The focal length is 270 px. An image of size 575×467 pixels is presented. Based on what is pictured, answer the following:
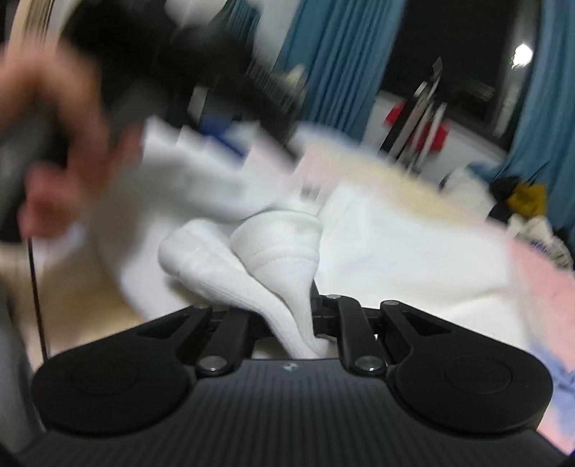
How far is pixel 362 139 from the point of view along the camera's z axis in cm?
177.5

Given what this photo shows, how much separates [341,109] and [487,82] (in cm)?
106.8

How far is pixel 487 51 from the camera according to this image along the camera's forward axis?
112.0 cm

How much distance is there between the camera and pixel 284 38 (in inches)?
70.27

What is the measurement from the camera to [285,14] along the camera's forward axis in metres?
1.637

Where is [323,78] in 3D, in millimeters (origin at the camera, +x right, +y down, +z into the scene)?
(220, -1075, 1746)

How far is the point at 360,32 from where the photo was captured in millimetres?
1454

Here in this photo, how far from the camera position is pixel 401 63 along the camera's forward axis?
4.925 ft

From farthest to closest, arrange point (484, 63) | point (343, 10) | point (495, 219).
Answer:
point (343, 10) → point (484, 63) → point (495, 219)

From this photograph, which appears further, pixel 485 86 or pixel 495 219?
pixel 485 86

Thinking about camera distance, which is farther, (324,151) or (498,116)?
(498,116)

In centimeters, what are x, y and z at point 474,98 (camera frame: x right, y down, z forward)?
(117.6, -82.6, 130.7)

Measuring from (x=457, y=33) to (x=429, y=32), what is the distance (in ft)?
0.665

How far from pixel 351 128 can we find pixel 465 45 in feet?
3.497

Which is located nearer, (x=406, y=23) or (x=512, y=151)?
(x=512, y=151)

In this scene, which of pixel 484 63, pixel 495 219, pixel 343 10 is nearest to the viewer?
pixel 495 219

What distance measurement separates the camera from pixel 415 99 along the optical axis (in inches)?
33.16

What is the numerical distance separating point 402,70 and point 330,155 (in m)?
1.496

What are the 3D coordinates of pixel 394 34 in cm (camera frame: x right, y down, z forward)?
(67.9, -128.7, 137.1)

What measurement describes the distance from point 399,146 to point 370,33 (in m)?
0.996

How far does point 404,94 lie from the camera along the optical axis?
1.567 metres

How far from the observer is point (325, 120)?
183.0 centimetres

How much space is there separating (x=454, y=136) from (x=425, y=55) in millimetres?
624
